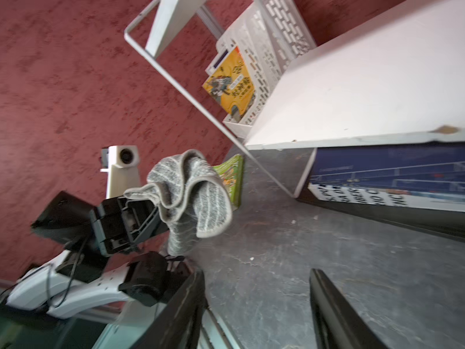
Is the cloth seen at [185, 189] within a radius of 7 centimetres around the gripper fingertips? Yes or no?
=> no
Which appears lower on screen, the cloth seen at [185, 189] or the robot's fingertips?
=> the robot's fingertips
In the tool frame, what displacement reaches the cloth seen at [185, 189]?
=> left 8.2 centimetres, down 3.2 centimetres and forward 13.2 centimetres
